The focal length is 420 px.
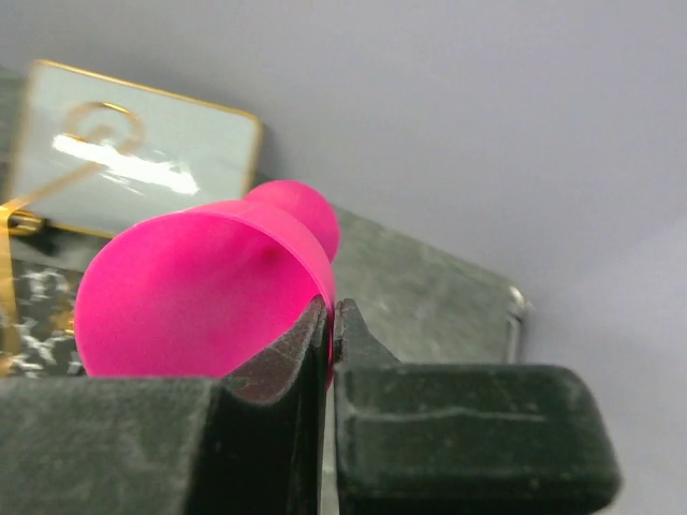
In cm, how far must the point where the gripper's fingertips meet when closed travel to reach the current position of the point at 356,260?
53.0

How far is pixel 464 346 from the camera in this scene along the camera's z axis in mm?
651

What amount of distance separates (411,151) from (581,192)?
0.221 m

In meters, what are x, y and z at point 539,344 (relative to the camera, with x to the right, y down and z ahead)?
(0.297, 0.143, 0.663)

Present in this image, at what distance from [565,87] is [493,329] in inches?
15.10

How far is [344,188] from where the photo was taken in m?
0.677

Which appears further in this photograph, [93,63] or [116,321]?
[93,63]

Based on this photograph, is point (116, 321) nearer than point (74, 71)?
Yes

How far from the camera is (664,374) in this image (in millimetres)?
426

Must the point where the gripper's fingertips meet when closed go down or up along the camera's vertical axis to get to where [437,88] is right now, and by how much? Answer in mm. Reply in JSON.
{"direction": "up", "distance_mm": 207}

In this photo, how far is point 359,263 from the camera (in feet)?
2.219

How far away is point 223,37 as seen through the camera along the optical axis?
52.2 centimetres

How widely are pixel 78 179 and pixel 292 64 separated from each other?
32.3 centimetres

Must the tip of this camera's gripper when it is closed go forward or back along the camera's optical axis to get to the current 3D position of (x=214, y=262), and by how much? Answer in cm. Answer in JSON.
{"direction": "forward", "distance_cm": 3.3}

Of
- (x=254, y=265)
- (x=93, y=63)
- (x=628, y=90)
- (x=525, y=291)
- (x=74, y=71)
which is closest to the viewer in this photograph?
(x=254, y=265)

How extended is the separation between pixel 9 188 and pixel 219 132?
28.2 centimetres

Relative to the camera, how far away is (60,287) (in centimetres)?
53.3

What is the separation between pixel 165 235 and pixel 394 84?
41.0 cm

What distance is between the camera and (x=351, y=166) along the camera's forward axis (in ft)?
2.086

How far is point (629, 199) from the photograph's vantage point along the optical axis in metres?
0.508

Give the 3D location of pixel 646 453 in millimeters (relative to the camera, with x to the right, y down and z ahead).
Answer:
(287, 193, 405)

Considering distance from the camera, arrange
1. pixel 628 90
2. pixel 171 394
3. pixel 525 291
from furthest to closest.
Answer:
1. pixel 525 291
2. pixel 628 90
3. pixel 171 394

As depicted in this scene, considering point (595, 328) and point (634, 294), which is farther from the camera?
point (595, 328)

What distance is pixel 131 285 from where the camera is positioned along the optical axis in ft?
0.495

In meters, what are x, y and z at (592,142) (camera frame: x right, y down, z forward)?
(0.269, -0.126, 0.468)

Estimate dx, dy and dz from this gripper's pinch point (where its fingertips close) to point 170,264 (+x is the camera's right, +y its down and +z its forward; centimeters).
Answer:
(-6.8, -1.3, 1.6)

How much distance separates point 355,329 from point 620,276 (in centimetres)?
56.5
